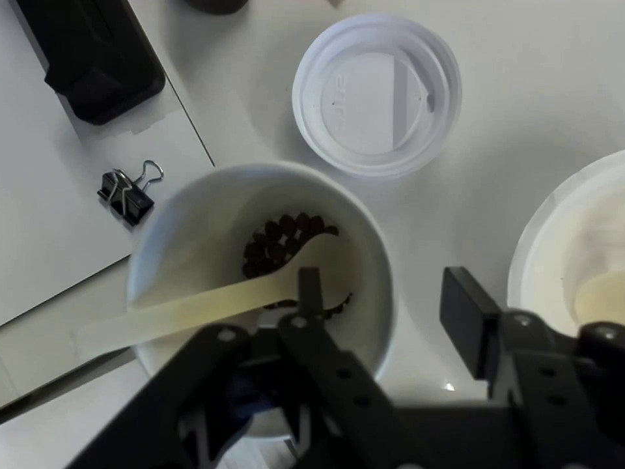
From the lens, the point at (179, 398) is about 3.7 in away.
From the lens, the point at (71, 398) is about 8.8 in away.
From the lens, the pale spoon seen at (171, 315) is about 6.1 in away.
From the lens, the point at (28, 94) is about 12.6 in away.
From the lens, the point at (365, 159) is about 11.3 in away.
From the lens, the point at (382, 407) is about 3.4 in away.
